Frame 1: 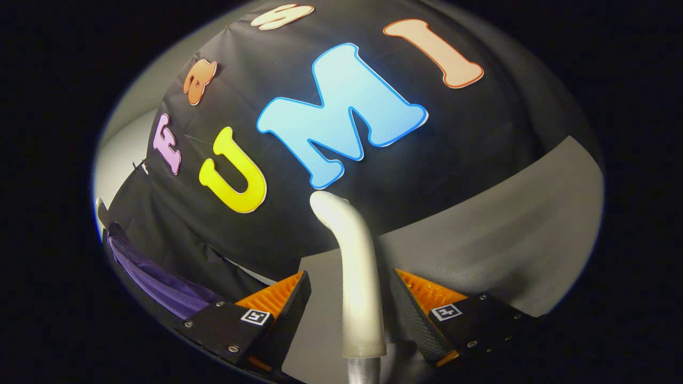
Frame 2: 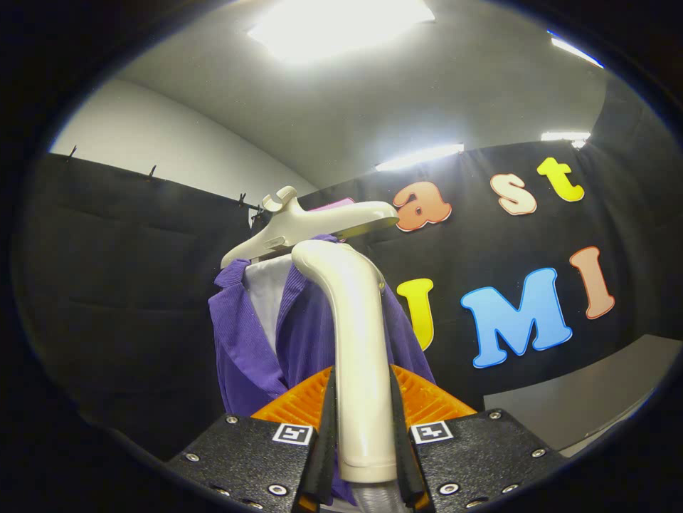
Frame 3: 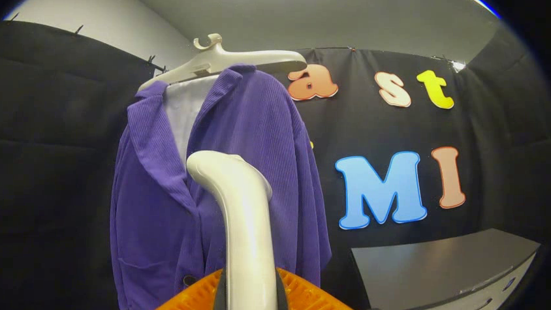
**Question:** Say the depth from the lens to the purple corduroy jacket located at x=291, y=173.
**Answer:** It's about 27.5 cm away.

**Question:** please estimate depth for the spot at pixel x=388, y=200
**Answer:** Somewhere near 70.6 cm.

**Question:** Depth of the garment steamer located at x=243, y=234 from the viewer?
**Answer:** Approximately 11.9 cm.

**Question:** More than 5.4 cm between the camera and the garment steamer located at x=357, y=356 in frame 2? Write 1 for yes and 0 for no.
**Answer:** 1

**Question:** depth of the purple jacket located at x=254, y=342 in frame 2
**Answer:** I'd estimate 31.3 cm.

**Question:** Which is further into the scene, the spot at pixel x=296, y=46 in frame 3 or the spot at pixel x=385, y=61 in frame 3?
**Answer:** Farther: the spot at pixel x=296, y=46 in frame 3

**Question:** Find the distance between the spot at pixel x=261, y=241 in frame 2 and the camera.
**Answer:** Roughly 41.3 cm from the viewpoint.

